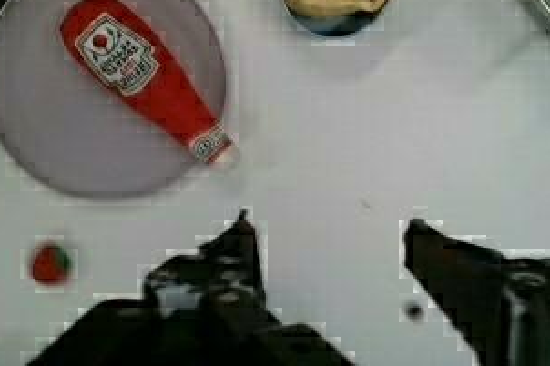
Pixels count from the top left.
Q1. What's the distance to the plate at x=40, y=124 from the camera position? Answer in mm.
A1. Roughly 573mm.

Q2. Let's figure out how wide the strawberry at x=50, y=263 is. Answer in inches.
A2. Maybe 1.7in.

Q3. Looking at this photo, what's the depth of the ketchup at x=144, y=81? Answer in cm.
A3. It's roughly 53.7cm from the lens.

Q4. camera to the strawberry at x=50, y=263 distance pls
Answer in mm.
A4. The depth is 579mm.

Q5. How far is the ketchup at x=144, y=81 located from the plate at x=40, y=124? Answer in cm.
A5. Somewhere around 12.3cm.

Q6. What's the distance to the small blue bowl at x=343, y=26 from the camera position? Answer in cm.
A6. Maybe 58.2cm.

